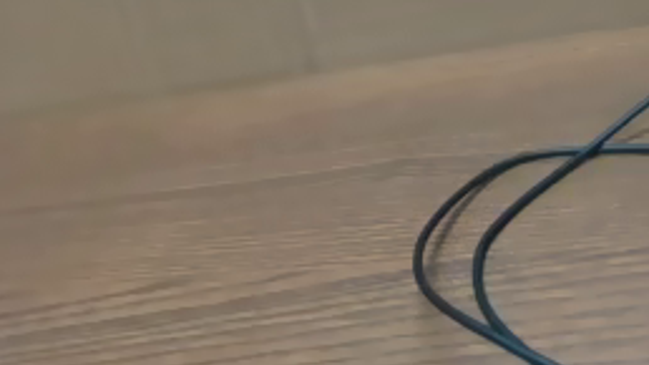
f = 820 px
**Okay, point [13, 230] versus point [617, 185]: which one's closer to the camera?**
Point [617, 185]

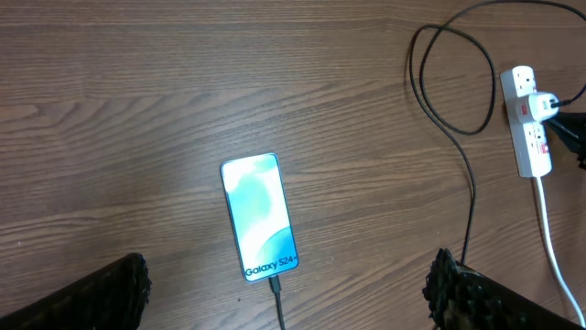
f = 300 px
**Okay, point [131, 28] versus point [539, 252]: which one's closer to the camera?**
Point [131, 28]

